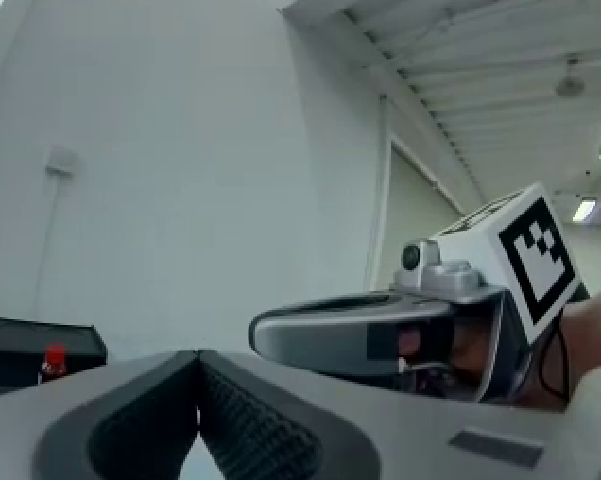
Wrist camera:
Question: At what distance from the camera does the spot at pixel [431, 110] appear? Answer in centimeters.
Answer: 275.0 centimeters

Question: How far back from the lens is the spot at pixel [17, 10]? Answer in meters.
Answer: 0.430 meters

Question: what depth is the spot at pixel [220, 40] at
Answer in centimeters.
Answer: 106.0 centimeters

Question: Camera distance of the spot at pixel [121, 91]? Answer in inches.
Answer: 30.1 inches

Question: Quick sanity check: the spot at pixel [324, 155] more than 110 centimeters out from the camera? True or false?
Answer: True

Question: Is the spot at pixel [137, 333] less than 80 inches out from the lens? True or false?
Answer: True

